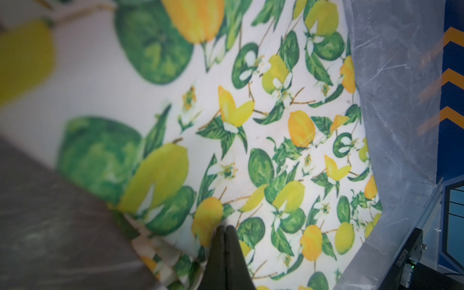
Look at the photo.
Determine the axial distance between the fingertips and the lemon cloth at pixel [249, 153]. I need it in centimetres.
2.0 centimetres
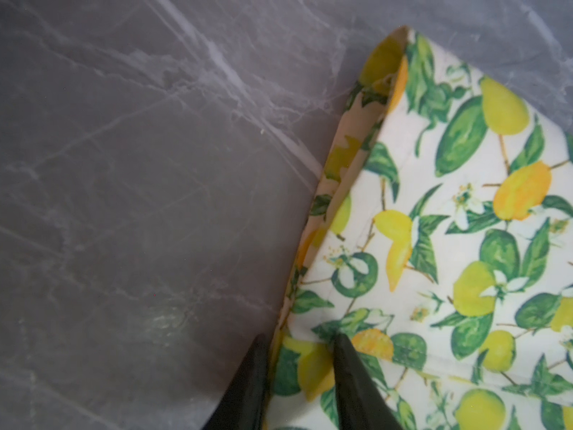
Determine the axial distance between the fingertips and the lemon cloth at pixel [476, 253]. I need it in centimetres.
1.5 centimetres
